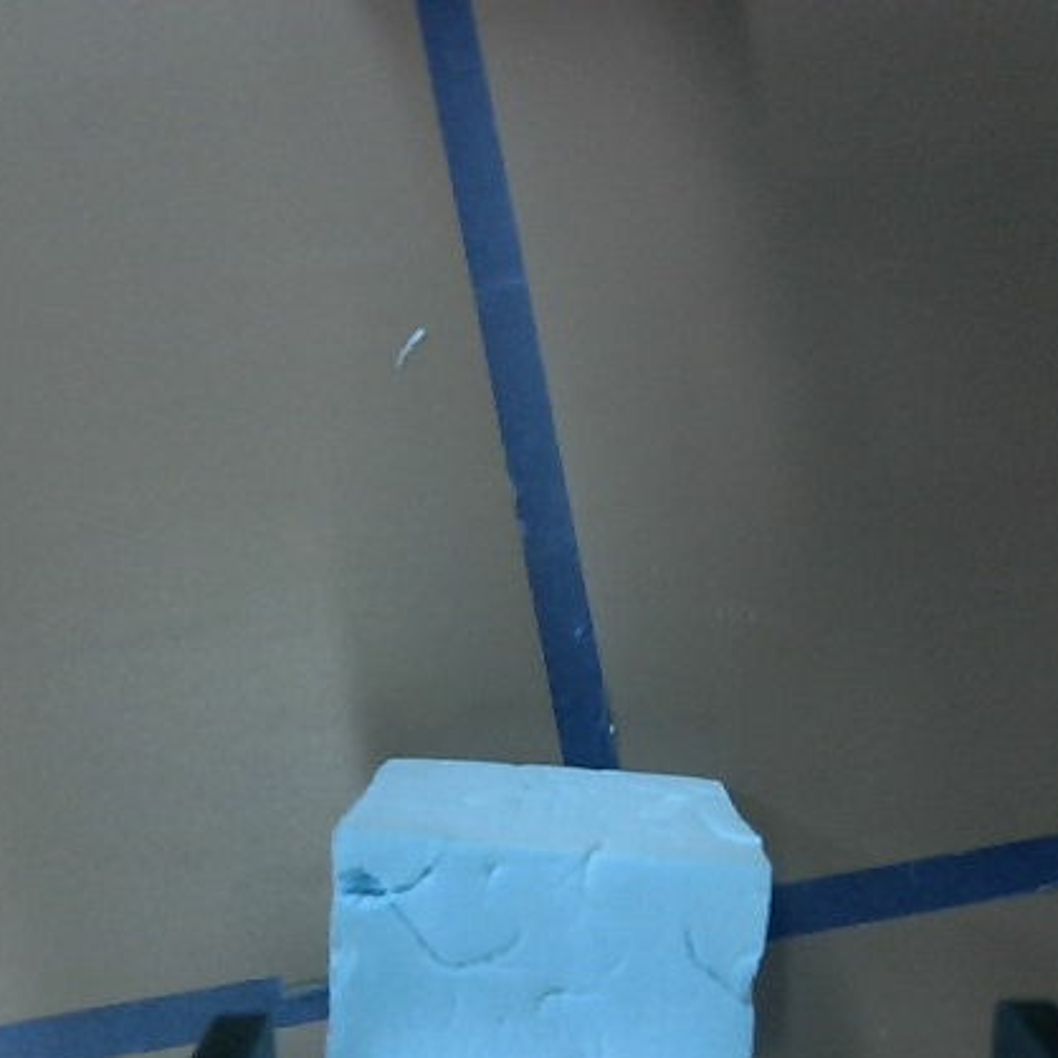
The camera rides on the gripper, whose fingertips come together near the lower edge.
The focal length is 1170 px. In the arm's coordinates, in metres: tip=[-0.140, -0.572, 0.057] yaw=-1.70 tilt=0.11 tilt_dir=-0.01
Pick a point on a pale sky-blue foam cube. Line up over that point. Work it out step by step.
Pale sky-blue foam cube: at (545, 1003)
Where the gripper would land: (626, 1033)
Offset right in the picture ≈ -0.011 m
Offset up in the picture ≈ 0.006 m
Picture right, in the arm's axes = (cos(yaw), sin(yaw)) = (cos(-1.70), sin(-1.70)) = (-0.129, -0.992)
Picture up, in the arm's axes = (-sin(yaw), cos(yaw)) = (0.992, -0.129)
Move = offset right × picture right + offset up × picture up = -0.011 × (-0.129, -0.992) + 0.006 × (0.992, -0.129) = (0.007, 0.010) m
Goal = tip + move = (-0.140, -0.572) + (0.007, 0.010) = (-0.133, -0.562) m
Length of the move = √(0.007² + 0.010²) = 0.012 m
Lined up already (within 0.02 m)? 0.012 < 0.02, so yes
